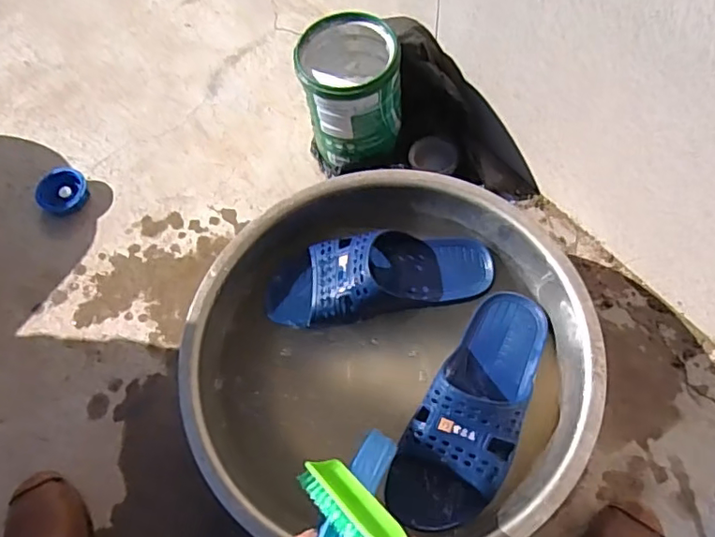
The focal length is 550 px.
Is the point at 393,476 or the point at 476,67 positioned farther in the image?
the point at 476,67

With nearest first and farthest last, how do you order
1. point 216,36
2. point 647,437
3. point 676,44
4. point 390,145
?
point 676,44, point 647,437, point 390,145, point 216,36

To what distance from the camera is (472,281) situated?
62.1 cm

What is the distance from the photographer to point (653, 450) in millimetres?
606

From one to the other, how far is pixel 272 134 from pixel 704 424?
0.685 m

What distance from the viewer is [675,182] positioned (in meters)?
0.548

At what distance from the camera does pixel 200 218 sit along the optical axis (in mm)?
796

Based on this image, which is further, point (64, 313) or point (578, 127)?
point (64, 313)

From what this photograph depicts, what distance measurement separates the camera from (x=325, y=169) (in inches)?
31.66

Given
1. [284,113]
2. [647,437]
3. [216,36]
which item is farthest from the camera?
[216,36]

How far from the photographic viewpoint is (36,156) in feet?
2.900

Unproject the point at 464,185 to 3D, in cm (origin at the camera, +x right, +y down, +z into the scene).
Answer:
(12.0, -9.3, 62.1)

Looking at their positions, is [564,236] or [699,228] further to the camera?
[564,236]

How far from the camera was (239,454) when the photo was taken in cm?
54.3

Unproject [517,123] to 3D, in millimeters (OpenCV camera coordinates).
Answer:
(203, -184, 704)

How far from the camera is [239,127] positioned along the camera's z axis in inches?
33.91

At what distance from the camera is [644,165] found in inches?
22.17

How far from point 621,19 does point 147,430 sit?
2.191ft

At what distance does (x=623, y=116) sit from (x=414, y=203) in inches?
9.27

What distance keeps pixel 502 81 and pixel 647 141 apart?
198 mm

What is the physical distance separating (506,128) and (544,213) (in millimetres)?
123

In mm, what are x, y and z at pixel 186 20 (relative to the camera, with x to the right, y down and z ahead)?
(-292, -425, 968)

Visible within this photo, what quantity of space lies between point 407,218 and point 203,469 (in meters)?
0.355
